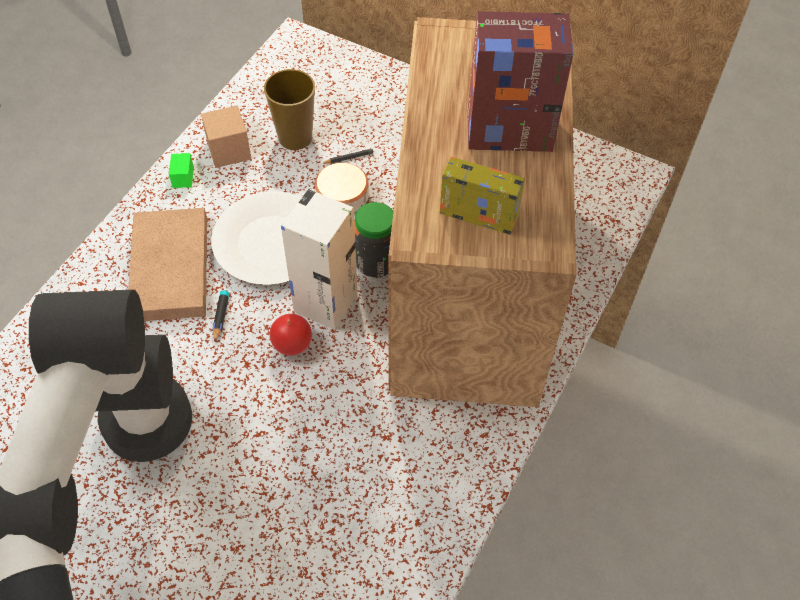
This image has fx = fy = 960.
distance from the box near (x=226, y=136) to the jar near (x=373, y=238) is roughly 1.1 feet
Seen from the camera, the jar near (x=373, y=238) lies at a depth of 4.5 feet.
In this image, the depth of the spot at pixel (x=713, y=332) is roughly 7.2 feet.
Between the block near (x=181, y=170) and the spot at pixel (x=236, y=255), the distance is 0.6 feet.
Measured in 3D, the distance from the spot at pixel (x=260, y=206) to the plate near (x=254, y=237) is 0.2 feet.
